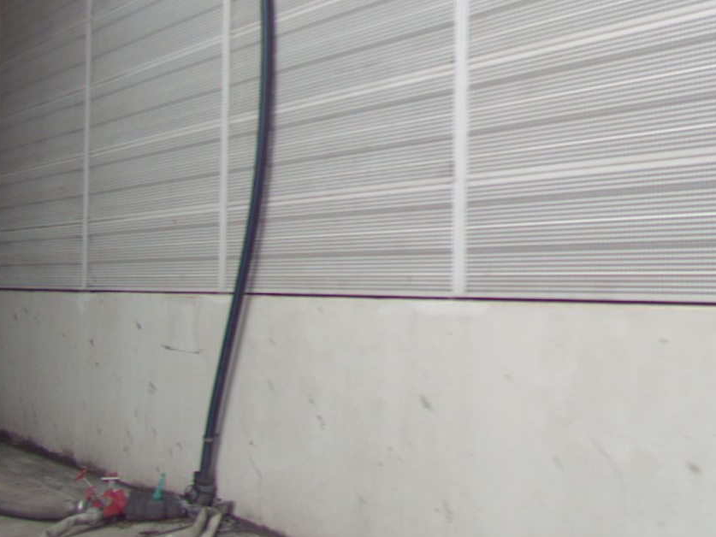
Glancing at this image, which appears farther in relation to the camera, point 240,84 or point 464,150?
point 240,84

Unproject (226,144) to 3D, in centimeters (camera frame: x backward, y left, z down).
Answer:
(-517, 74, -70)

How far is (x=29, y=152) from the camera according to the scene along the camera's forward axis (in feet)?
25.2

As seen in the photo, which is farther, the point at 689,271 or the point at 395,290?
the point at 395,290

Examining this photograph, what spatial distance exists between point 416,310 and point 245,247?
1484mm

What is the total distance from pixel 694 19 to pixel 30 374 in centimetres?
621

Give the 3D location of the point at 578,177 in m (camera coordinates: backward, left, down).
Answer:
(-3.19, -0.85, -0.34)

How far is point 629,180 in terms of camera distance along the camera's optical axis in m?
3.01

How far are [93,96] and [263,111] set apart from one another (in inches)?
92.6

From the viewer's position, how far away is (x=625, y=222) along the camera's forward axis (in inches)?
119

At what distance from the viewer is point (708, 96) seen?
108 inches

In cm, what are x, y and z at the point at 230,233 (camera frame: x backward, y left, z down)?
(-517, 72, -20)

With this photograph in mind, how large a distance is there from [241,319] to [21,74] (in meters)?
4.03

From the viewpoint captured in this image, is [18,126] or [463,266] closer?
[463,266]

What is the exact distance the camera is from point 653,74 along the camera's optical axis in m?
2.91

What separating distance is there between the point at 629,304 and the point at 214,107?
3.11 metres

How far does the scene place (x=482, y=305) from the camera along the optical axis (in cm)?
358

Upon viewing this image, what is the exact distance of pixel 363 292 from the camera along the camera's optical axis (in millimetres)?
4198

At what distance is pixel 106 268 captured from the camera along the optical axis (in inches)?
254

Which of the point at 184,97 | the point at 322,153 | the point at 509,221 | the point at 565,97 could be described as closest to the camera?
the point at 565,97

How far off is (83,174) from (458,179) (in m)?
3.96

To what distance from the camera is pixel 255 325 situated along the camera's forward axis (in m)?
4.97

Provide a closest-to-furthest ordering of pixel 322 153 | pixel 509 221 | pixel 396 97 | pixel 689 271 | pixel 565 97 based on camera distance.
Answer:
pixel 689 271
pixel 565 97
pixel 509 221
pixel 396 97
pixel 322 153
